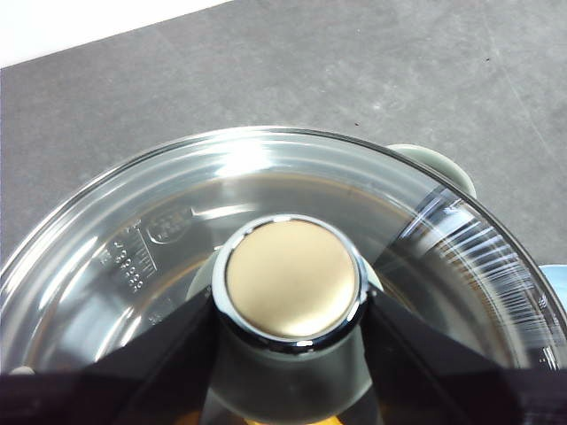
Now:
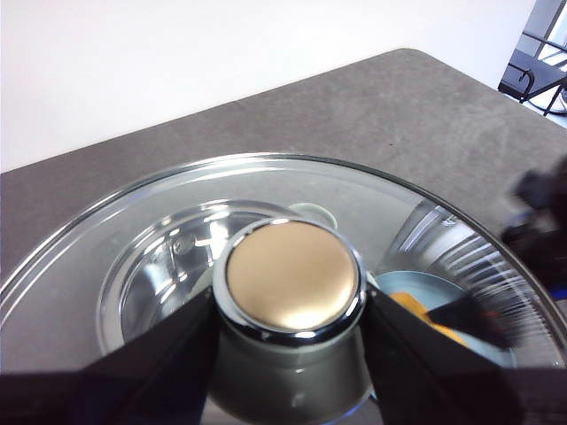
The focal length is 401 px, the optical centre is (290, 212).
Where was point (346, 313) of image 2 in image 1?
moved
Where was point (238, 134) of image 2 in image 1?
[260, 42]
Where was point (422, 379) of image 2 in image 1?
on the gripper
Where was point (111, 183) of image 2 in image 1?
[67, 114]
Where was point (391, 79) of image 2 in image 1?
out of view
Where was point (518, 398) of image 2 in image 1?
on the gripper
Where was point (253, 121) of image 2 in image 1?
[281, 24]
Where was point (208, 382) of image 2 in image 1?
on the gripper
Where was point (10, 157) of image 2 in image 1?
out of view
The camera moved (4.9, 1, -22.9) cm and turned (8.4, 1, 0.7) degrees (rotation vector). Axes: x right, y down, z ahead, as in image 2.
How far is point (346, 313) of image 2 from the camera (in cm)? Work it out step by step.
Same point in image 1: it moved, so can't triangulate
Estimated depth ≈ 9.8 cm
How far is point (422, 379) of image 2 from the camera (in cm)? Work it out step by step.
Same point in image 1: it moves with the camera, so can't triangulate
Estimated depth ≈ 8.1 cm
